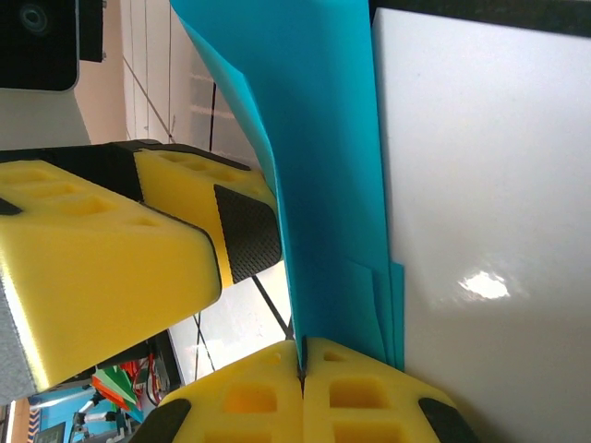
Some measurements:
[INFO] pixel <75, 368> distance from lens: 6.8 cm
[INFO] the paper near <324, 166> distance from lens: 8.3 cm
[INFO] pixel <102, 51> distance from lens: 13.1 cm
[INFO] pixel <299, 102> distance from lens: 8.4 cm
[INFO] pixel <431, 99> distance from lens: 6.4 cm
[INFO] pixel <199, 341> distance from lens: 25.2 cm
